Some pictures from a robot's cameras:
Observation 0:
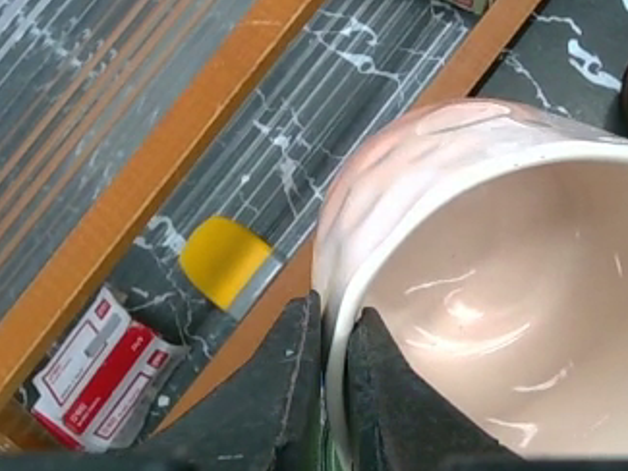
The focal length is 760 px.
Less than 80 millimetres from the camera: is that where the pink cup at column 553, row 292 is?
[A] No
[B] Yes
[A] No
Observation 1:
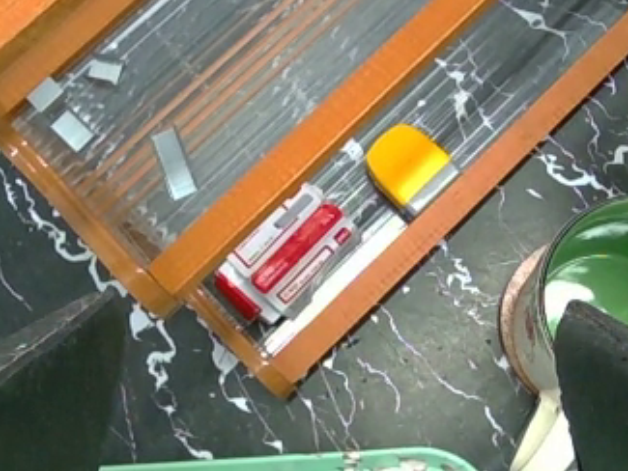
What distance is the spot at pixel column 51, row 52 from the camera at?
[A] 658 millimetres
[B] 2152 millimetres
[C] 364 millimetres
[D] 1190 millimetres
[C] 364 millimetres
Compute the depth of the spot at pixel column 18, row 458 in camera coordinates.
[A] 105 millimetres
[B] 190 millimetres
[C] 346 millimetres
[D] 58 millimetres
[A] 105 millimetres
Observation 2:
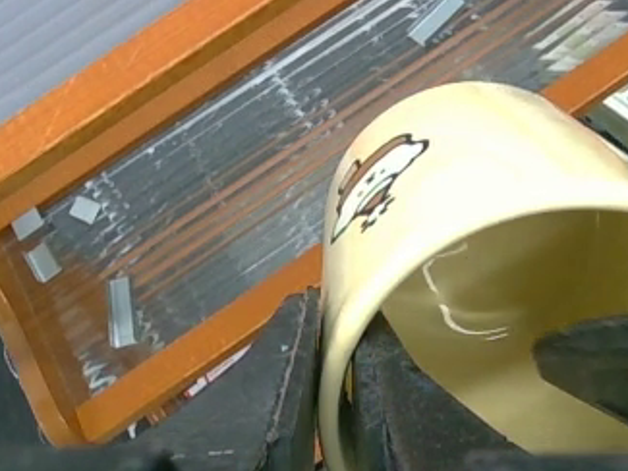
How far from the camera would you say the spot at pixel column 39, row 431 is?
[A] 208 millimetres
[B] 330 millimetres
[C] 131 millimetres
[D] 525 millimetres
[D] 525 millimetres
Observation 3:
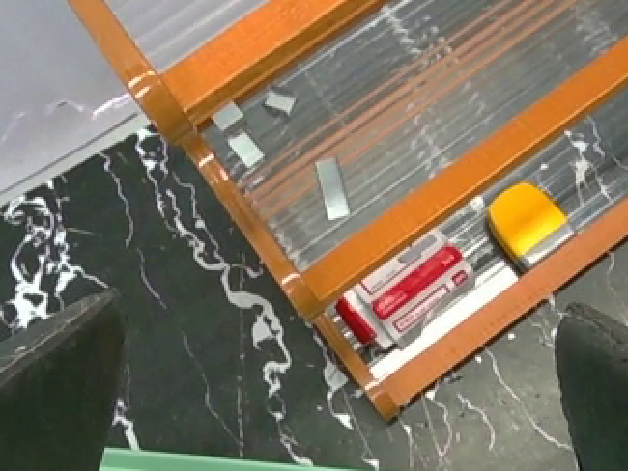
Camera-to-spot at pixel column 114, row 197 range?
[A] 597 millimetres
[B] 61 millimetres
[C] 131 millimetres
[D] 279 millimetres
[A] 597 millimetres
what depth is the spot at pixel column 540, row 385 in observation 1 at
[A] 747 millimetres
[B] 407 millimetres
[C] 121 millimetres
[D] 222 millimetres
[B] 407 millimetres
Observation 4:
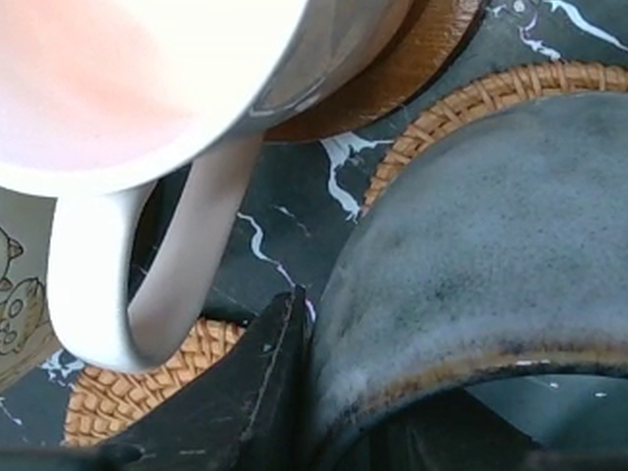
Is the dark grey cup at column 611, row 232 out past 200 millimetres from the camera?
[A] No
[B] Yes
[A] No
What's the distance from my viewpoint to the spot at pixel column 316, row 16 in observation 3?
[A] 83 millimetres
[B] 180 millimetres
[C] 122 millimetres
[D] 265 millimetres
[D] 265 millimetres
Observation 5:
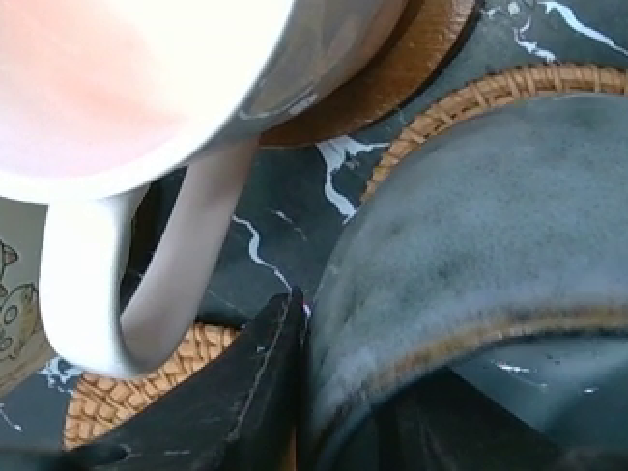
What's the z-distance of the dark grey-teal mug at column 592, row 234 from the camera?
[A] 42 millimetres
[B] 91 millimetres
[B] 91 millimetres
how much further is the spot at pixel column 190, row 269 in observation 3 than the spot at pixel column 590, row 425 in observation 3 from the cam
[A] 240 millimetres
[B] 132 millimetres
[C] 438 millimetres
[C] 438 millimetres
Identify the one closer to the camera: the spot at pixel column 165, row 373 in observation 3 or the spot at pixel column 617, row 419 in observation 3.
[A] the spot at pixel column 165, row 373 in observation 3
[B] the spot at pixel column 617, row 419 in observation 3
[B] the spot at pixel column 617, row 419 in observation 3
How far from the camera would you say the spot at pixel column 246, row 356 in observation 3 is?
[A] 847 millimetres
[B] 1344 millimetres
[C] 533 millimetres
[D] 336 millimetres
[C] 533 millimetres
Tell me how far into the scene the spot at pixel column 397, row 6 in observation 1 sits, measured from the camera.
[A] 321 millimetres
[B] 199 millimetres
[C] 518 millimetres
[C] 518 millimetres
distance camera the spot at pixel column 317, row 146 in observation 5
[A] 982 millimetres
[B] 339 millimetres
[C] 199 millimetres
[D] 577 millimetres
[C] 199 millimetres
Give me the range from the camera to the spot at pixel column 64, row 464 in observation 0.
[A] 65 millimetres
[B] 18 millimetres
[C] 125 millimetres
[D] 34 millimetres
[D] 34 millimetres
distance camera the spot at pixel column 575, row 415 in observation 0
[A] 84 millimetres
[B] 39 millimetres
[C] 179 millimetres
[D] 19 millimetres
[C] 179 millimetres
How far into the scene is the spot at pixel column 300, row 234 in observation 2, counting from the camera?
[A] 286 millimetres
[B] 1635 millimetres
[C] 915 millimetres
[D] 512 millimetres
[D] 512 millimetres
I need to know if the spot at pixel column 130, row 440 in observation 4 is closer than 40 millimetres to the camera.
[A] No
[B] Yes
[A] No
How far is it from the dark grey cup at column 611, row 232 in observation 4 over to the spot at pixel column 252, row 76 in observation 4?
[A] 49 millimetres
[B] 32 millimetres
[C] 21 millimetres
[A] 49 millimetres
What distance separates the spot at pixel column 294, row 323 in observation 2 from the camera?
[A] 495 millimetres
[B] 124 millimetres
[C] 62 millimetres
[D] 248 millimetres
[B] 124 millimetres
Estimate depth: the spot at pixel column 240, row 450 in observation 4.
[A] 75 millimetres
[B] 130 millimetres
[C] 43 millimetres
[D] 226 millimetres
[A] 75 millimetres
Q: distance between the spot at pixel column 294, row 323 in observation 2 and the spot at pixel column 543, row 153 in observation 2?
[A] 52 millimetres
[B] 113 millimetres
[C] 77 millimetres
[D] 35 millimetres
[A] 52 millimetres
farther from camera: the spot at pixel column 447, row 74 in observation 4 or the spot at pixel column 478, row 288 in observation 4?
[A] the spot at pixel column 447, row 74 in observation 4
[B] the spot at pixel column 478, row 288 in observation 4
[A] the spot at pixel column 447, row 74 in observation 4
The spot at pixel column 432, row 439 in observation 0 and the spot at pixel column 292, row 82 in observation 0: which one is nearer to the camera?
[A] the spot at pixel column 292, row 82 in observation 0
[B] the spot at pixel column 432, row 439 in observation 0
[B] the spot at pixel column 432, row 439 in observation 0
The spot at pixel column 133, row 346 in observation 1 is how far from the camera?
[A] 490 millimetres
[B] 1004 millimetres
[A] 490 millimetres
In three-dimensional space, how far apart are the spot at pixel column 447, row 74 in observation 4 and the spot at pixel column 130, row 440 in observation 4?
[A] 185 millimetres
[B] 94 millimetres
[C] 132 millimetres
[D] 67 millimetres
[C] 132 millimetres
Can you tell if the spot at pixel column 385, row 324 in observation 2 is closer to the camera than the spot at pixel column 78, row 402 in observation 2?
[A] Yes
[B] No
[A] Yes
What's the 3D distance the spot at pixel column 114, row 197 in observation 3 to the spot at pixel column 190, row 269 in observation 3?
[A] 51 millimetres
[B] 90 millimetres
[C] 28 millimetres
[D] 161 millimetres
[B] 90 millimetres
